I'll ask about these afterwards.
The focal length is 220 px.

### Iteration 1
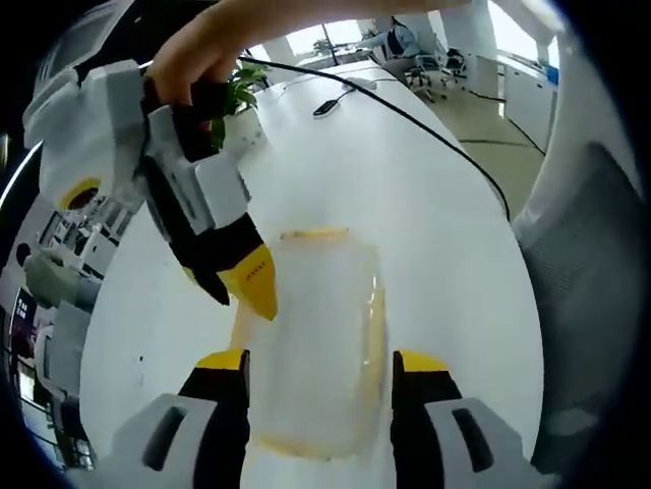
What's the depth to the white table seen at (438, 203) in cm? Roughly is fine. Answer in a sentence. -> It's 26 cm away.

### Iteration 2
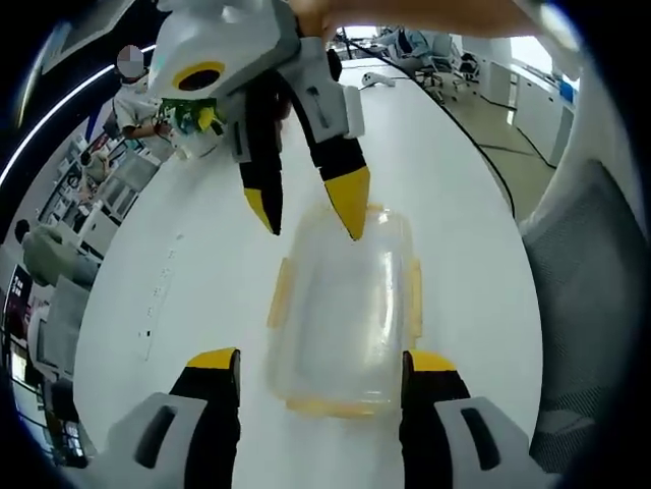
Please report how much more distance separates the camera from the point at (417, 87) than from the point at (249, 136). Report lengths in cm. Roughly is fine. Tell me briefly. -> Around 42 cm, I think.
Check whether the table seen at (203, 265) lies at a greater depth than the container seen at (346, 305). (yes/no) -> yes
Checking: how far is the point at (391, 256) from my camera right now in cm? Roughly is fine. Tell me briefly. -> Depth: 25 cm.
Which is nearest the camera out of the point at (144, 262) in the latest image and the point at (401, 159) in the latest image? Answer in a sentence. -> It looks like the point at (401, 159) in the latest image is nearer.
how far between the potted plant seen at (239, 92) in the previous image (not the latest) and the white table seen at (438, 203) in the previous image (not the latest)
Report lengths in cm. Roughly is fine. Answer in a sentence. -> My estimate is 54 cm.
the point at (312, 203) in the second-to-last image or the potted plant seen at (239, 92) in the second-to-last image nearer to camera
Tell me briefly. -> Looks like the point at (312, 203) in the second-to-last image.
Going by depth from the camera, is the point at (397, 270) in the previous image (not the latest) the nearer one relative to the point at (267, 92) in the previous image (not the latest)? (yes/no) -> yes
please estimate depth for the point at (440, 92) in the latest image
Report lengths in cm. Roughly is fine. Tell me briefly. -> About 218 cm from the camera.
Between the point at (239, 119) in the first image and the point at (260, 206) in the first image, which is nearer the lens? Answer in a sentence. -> The point at (260, 206) in the first image is in front.
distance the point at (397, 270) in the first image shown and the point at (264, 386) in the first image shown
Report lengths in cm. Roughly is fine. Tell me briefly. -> roughly 19 cm
